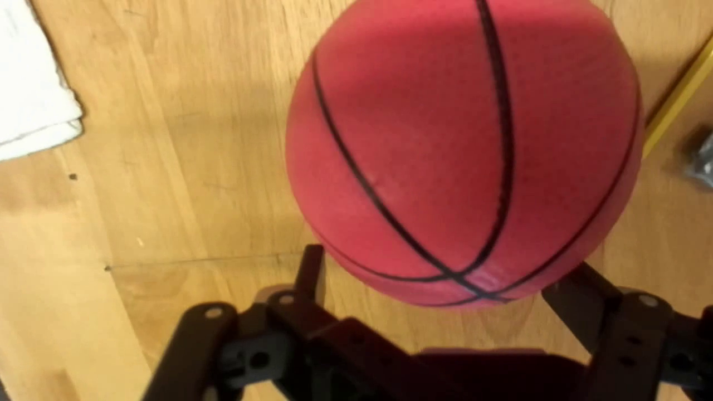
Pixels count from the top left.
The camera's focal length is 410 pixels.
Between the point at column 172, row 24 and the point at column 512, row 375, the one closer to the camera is the point at column 512, row 375.
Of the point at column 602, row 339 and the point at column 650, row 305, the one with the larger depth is the point at column 650, row 305.
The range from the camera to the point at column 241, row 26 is eight inches.
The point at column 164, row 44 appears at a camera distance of eight inches.
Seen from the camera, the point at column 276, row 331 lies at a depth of four inches.
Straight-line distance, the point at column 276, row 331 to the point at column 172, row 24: seven inches.
